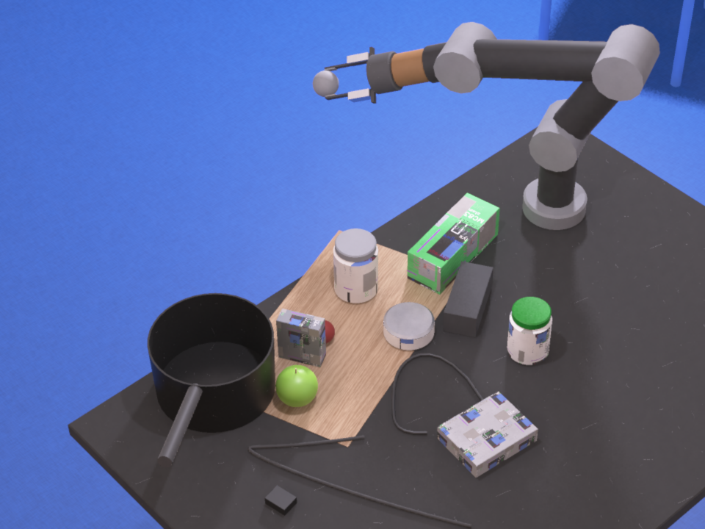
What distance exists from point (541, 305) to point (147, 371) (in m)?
1.318

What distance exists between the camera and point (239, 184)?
407.7cm

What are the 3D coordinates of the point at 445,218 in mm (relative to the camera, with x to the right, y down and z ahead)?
(162, -80, 2773)

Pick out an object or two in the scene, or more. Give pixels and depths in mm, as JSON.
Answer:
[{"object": "jar", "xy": [355, 266], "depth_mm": 2651}]

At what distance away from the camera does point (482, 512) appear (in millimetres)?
2409

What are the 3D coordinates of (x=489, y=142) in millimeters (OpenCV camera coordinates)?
(359, -319, 4180)

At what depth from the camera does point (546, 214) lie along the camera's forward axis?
2824 millimetres

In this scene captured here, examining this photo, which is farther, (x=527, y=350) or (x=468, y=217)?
(x=468, y=217)

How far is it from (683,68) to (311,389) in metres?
2.230

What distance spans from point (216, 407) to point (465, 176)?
739 millimetres

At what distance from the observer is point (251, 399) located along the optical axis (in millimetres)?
2501

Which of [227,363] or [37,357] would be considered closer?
[227,363]

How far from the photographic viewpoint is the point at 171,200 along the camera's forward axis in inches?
158.87

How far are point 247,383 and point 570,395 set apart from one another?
525 mm

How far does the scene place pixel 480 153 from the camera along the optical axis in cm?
414.9

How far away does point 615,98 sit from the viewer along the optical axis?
2.596 meters

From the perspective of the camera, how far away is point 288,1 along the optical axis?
464.0 centimetres

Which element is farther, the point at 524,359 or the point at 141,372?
the point at 141,372
